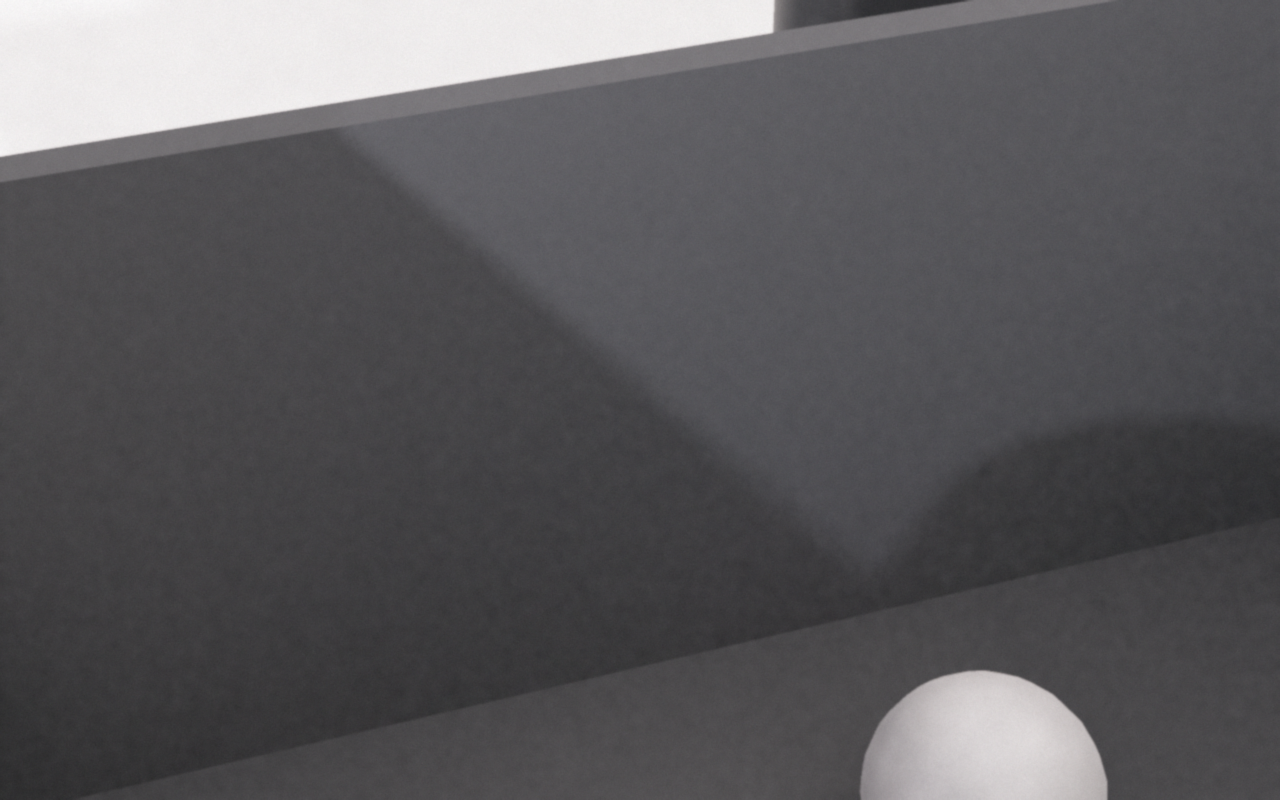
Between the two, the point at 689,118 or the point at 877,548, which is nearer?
the point at 689,118

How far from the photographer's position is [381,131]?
0.391 metres

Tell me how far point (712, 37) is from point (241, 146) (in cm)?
61.2

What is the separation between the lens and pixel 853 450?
508 millimetres

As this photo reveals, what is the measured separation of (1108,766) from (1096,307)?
0.458ft

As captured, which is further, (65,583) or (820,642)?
(820,642)

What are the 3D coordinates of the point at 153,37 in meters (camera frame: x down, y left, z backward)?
(-0.206, 0.277, -0.971)

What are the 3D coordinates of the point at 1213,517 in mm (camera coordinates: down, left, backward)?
(40, -195, -581)

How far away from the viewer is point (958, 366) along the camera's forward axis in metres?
0.497

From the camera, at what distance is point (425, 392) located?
1.463ft

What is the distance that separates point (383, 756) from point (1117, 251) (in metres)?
0.265

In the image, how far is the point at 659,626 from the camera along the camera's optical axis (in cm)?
53.6

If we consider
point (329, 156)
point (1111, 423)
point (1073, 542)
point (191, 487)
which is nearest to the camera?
point (329, 156)

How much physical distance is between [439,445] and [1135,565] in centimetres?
25.4

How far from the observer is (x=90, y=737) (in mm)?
496

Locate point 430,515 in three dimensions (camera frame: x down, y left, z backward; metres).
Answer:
(0.032, 0.058, -0.476)

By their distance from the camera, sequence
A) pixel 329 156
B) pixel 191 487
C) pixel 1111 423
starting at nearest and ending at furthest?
pixel 329 156 < pixel 191 487 < pixel 1111 423

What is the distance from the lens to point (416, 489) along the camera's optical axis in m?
0.468

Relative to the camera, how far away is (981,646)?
55.1 centimetres

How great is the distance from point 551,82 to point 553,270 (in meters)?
0.052

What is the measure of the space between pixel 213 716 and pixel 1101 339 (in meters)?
0.286

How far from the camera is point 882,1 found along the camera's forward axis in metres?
0.489
